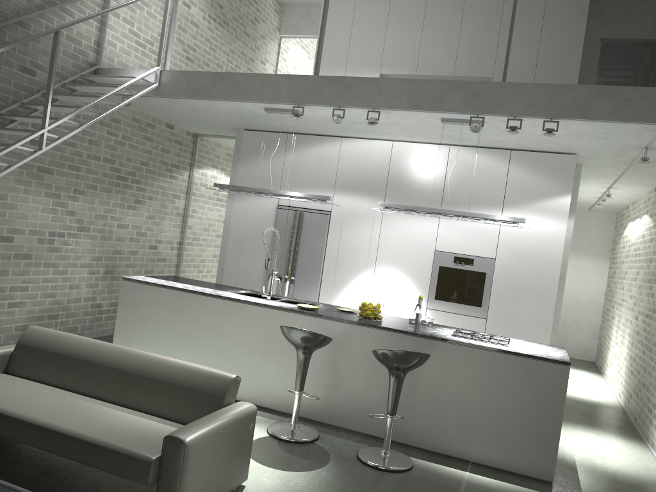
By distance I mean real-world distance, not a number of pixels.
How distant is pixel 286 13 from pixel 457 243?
646 cm

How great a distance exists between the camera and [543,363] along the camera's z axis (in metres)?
4.55

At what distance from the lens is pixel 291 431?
4704 millimetres

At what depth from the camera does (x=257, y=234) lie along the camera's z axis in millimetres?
7582

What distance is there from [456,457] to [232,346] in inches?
89.7

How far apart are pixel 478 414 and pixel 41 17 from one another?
581cm

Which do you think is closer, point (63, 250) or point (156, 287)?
point (156, 287)

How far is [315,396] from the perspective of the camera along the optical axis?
481cm

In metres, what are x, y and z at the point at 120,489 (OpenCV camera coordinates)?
(-1.25, 1.47, 3.43)

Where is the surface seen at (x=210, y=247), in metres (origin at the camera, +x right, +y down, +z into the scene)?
(-1.77, 0.02, 8.57)

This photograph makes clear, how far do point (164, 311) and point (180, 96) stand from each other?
2375 millimetres

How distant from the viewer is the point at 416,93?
539 cm

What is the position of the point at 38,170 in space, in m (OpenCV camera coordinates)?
(-3.13, -0.81, 6.15)

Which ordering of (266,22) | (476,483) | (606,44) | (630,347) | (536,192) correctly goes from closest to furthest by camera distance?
(476,483), (536,192), (630,347), (606,44), (266,22)

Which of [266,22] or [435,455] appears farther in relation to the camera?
[266,22]

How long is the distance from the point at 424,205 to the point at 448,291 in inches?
41.9

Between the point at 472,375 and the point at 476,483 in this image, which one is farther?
the point at 472,375

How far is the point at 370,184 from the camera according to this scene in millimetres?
7072

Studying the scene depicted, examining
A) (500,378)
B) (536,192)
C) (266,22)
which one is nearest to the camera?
(500,378)

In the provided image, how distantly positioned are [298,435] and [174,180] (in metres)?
4.97

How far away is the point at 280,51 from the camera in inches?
429

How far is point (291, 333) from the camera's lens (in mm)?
4616

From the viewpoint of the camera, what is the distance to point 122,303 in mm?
5972
